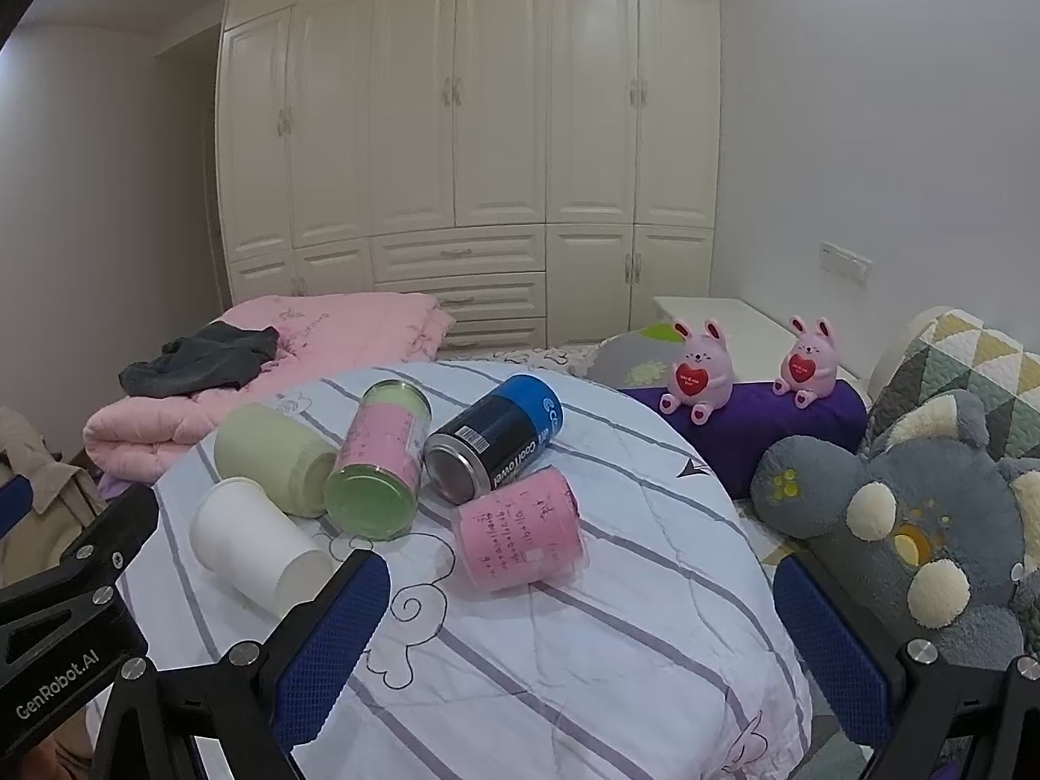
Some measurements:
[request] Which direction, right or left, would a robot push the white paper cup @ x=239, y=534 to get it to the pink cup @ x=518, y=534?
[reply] Right.
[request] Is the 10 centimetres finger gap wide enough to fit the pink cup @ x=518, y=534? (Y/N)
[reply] Y.
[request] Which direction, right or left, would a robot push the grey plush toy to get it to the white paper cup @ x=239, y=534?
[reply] Left.
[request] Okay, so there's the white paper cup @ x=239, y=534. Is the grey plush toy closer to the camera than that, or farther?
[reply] Farther.
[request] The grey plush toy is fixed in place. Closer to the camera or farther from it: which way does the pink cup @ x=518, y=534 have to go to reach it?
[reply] Farther.
